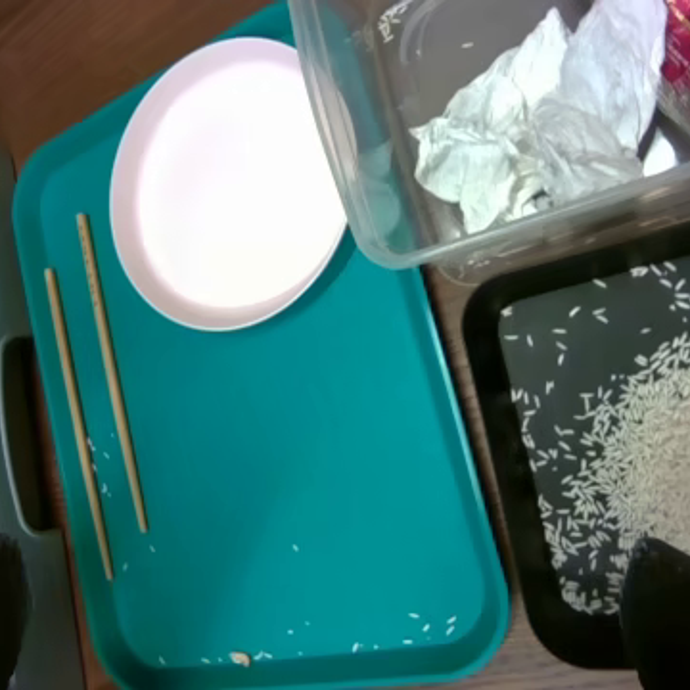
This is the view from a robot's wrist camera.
fingertips to the plate at pixel [227, 211] (centimeters) = 34.3
fingertips to the chopstick at pixel [83, 219] (centimeters) = 43.5
fingertips to the paper at pixel [529, 144] (centimeters) = 25.7
